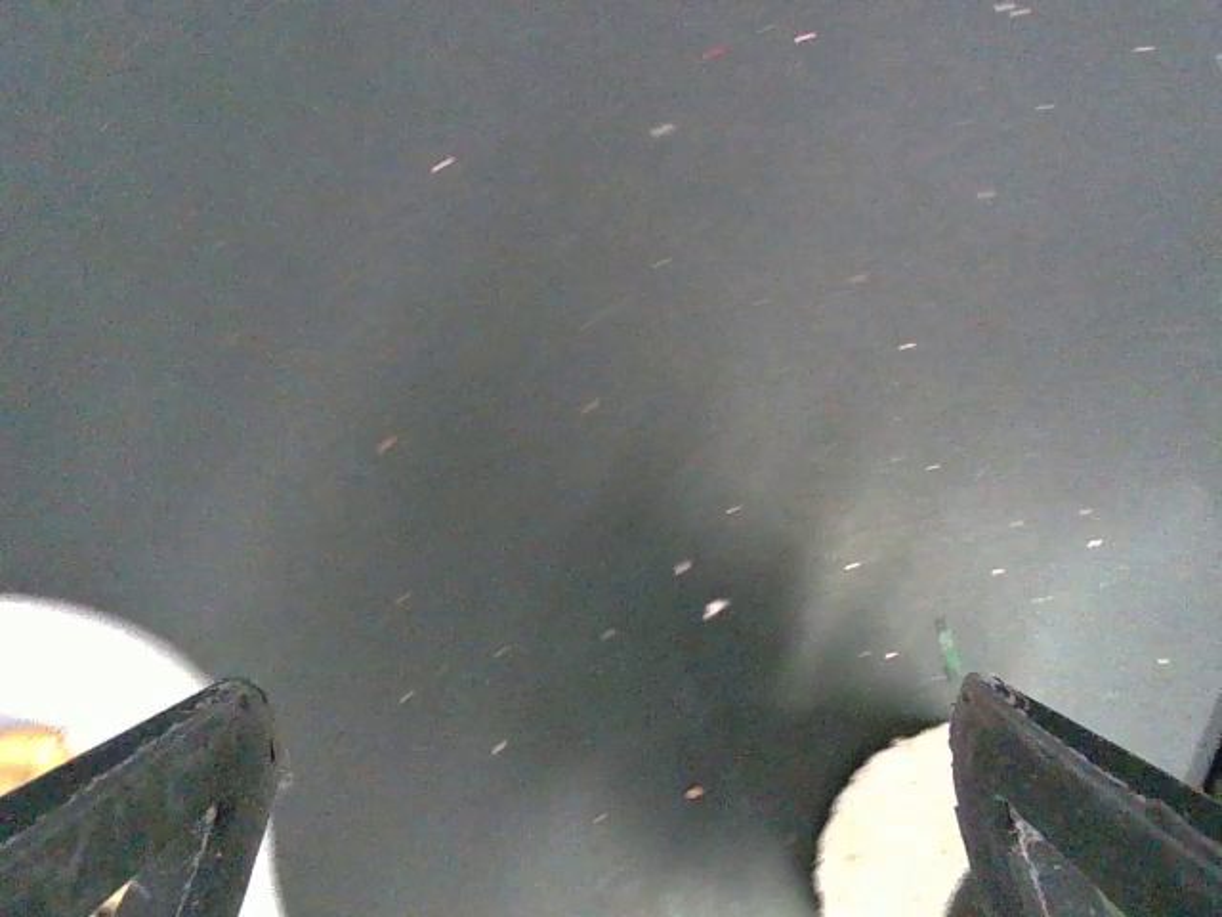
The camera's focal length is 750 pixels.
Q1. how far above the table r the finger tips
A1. 5.2 inches.

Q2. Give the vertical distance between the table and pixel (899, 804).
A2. 0.8 inches.

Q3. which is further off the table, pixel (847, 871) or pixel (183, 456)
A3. Pixel (847, 871).

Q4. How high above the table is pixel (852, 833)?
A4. 0.7 inches.

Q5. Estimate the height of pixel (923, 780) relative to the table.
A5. 0.7 inches.

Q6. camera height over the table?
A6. 8.8 inches.

